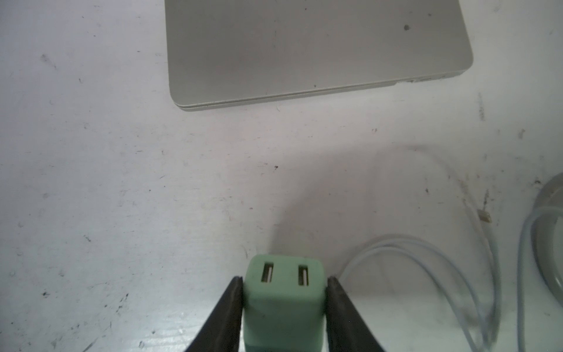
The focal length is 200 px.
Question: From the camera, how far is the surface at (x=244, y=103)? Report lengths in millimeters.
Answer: about 144 mm

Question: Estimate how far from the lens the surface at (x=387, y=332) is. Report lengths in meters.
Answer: about 0.13 m

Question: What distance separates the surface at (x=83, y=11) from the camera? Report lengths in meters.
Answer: about 0.15 m

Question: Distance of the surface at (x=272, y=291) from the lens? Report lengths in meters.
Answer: about 0.08 m

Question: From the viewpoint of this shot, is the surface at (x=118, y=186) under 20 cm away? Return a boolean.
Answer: true

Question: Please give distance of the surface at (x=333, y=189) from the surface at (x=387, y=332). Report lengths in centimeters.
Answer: about 9 cm

